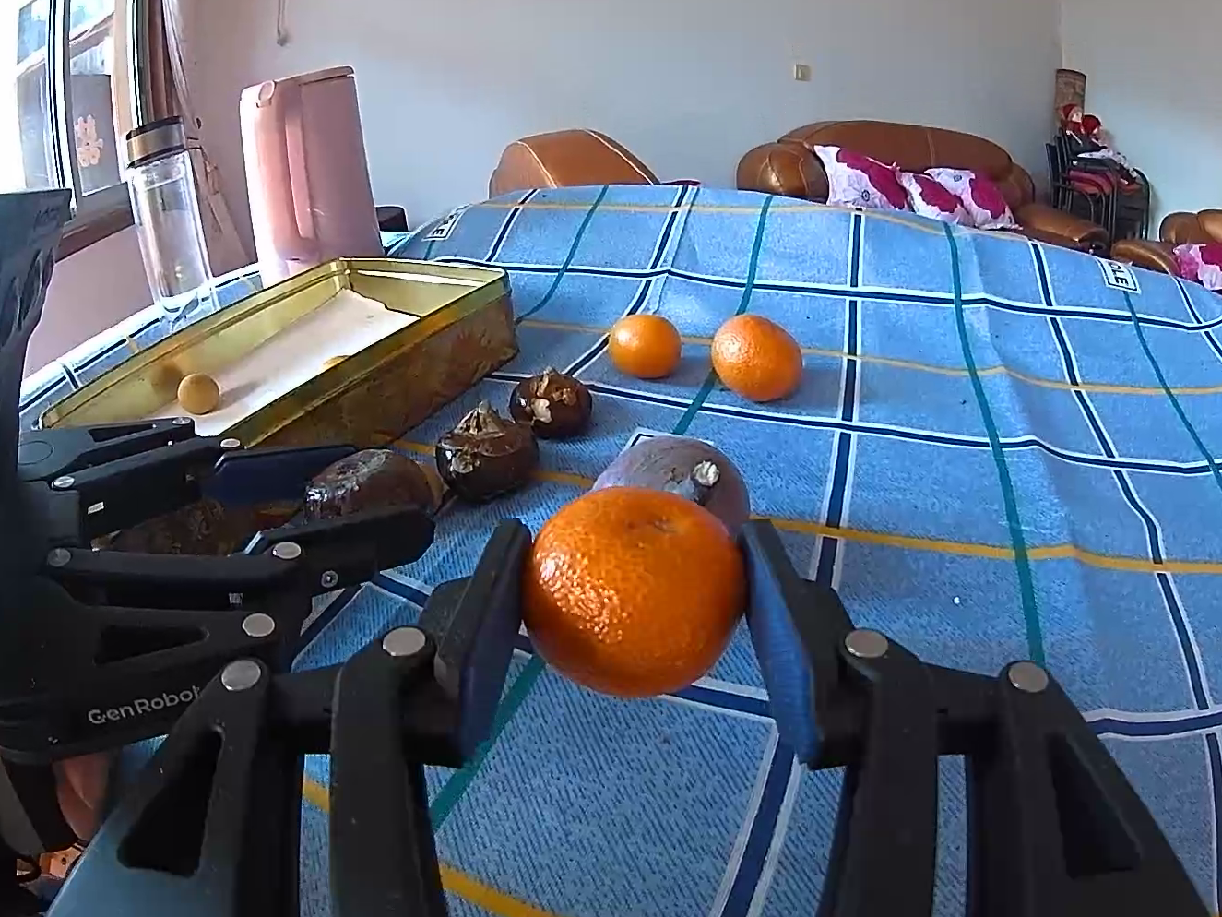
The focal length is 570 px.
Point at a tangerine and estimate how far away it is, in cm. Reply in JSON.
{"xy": [641, 340], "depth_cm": 30.3}
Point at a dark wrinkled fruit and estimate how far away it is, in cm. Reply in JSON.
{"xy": [554, 403], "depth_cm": 26.0}
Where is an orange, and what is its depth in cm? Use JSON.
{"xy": [635, 578], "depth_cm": 9.4}
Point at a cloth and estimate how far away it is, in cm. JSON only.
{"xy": [990, 411], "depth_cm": 25.7}
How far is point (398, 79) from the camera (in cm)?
206.9
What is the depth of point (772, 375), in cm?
27.2
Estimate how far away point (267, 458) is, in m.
0.150
